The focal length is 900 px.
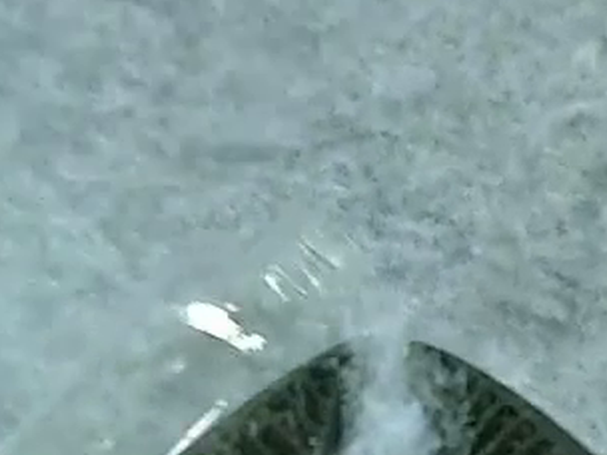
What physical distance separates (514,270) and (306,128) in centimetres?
5.9

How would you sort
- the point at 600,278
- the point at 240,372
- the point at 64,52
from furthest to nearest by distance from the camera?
the point at 64,52
the point at 240,372
the point at 600,278

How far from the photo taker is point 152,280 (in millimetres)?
222

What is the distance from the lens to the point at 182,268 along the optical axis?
0.22 meters

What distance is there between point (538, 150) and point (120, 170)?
101 mm

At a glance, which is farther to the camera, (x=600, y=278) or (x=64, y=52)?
(x=64, y=52)

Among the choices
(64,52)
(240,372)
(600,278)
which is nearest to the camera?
(600,278)

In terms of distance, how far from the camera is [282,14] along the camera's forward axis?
21.5cm

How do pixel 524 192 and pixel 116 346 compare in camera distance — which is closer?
pixel 524 192

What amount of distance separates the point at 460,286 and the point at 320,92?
0.182 ft

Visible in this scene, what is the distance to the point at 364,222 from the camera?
203 mm

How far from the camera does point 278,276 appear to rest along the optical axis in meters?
0.21

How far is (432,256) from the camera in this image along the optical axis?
0.20 metres

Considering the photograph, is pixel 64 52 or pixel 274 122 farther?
pixel 64 52

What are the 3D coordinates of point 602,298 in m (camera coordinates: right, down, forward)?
(0.062, 0.015, 0.182)

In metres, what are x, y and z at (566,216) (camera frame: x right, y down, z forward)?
(0.056, -0.002, 0.186)

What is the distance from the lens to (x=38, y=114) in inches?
9.36

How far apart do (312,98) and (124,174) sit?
50 mm

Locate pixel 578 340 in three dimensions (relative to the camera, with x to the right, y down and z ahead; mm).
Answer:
(57, 24, 183)

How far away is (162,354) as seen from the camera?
220 millimetres

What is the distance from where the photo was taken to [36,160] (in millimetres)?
237

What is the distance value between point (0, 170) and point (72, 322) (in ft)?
0.14

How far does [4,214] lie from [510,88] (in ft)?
0.42
